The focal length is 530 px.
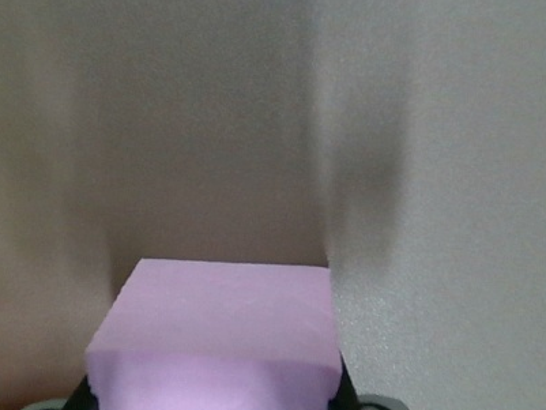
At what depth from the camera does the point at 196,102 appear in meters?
0.166

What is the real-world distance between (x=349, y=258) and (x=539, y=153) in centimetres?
6.9

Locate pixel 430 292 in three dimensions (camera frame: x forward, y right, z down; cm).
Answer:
(18.1, 5.3, 2.9)

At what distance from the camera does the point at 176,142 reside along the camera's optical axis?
0.556 ft

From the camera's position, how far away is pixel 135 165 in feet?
0.563

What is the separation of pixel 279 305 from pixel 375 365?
5.9 cm

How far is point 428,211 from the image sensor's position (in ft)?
0.572

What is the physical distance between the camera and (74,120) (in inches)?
6.62

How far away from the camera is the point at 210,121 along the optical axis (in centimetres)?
16.8

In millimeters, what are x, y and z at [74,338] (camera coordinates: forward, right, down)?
(187, -70, 47)

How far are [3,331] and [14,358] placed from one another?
0.036 ft

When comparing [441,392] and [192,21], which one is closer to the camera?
[192,21]

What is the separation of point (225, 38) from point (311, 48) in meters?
0.027

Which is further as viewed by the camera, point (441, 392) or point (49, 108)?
point (441, 392)

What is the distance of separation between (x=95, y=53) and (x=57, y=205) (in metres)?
0.052

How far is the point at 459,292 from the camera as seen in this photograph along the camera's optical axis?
7.12 inches

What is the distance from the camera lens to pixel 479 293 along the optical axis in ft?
0.593

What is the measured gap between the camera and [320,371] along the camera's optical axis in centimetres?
12.3

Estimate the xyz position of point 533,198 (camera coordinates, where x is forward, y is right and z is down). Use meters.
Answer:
(0.173, 0.084, -0.002)

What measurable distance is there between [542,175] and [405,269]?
5.3 cm
